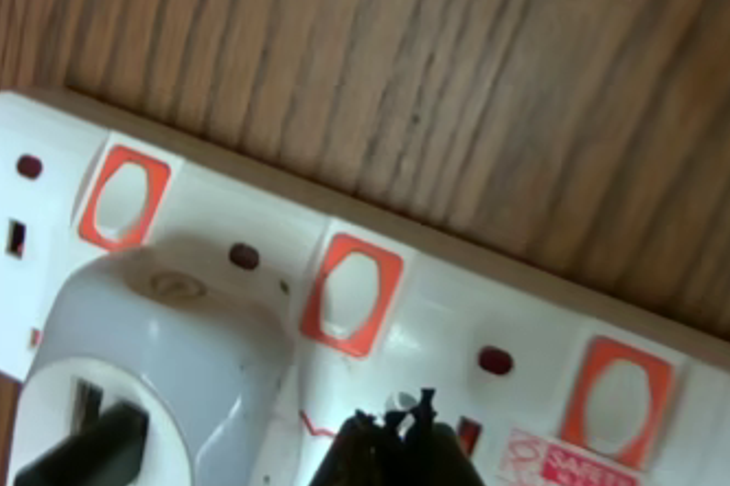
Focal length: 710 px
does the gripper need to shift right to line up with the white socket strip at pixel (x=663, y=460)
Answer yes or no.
yes

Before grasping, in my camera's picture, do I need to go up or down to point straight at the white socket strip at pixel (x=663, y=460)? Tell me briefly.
Down, in the image.

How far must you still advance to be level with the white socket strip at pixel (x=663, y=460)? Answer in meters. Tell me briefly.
About 0.025m.

